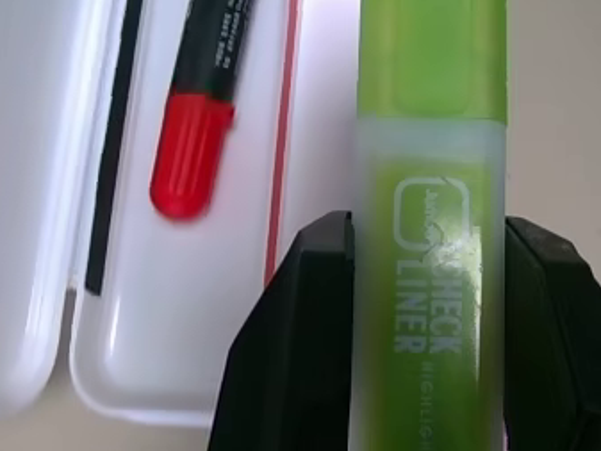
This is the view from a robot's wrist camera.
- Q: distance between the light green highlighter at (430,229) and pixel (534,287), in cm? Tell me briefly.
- About 1.8 cm.
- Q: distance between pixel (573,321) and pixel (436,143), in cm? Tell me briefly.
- About 3.4 cm.
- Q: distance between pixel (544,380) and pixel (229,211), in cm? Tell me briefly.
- About 12.0 cm.
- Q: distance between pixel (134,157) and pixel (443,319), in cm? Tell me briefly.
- About 12.3 cm.
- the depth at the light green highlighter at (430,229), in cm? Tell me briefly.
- About 10.4 cm.
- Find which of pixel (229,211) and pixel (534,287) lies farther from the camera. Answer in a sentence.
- Pixel (229,211), it's more distant.
